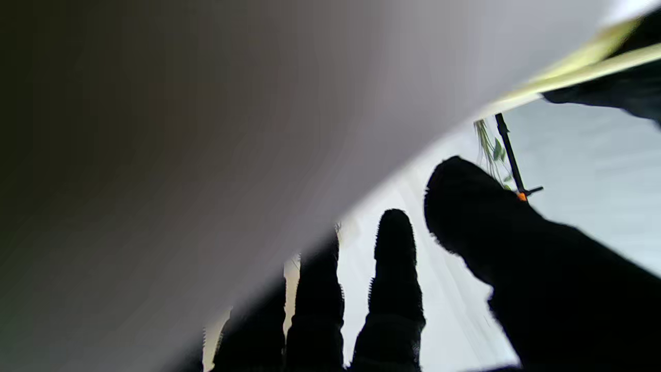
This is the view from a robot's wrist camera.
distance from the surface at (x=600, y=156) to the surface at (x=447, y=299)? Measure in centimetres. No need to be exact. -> approximately 78 centimetres
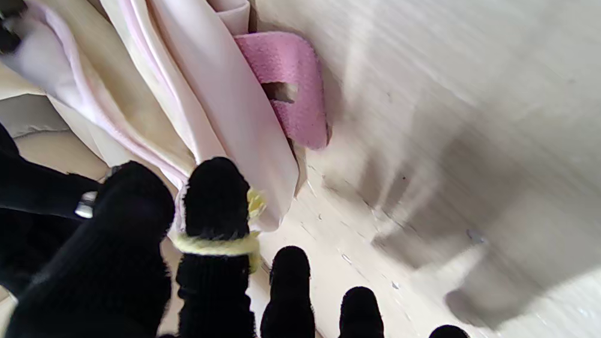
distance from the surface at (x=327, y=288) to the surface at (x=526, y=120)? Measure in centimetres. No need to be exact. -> approximately 28 centimetres
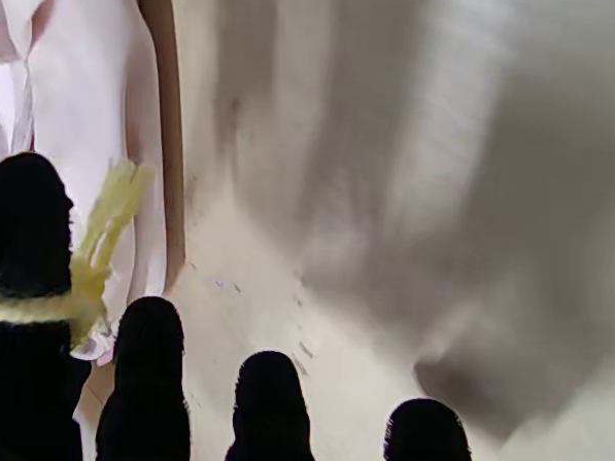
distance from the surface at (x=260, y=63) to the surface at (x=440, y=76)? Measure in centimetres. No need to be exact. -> approximately 6 centimetres
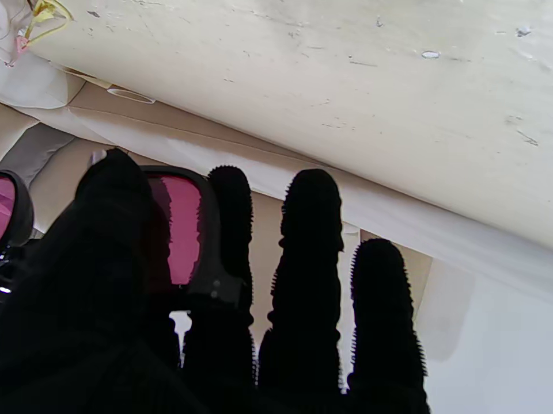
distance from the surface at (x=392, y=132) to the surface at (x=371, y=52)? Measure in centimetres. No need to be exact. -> approximately 11 centimetres
